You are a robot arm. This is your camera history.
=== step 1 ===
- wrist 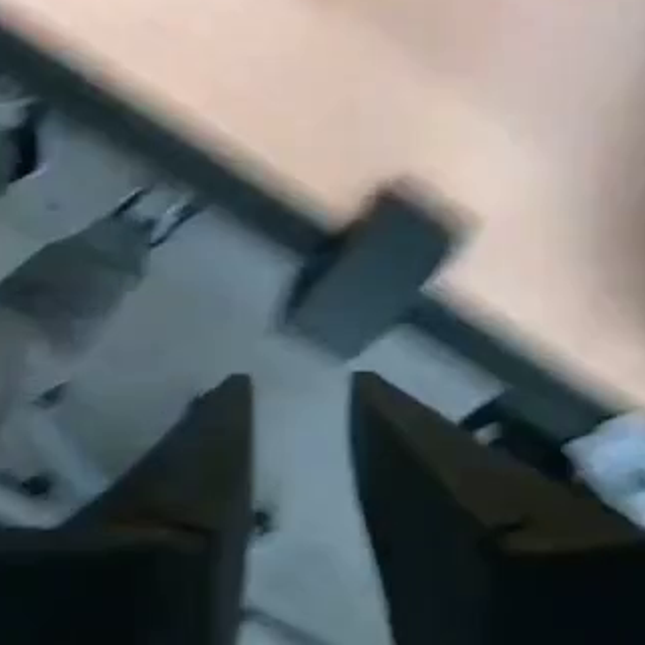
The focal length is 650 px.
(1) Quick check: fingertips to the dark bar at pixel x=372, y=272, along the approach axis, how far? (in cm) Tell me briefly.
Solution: 7 cm or so.
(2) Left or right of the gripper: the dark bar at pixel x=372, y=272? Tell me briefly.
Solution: The dark bar at pixel x=372, y=272? right.
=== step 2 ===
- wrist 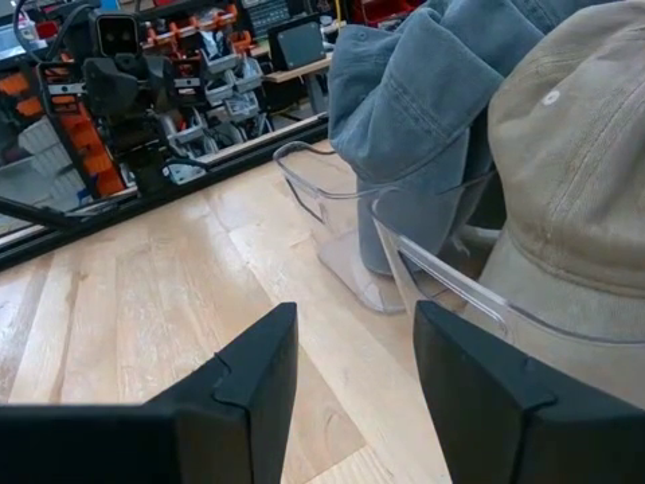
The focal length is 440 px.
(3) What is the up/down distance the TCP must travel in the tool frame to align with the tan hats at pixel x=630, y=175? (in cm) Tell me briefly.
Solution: Moving 2 cm up aligns it.
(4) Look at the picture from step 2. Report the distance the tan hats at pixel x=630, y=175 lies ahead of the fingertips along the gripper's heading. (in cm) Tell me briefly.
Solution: 8 cm more.
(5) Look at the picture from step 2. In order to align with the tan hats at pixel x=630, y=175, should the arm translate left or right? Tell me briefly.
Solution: That's right.
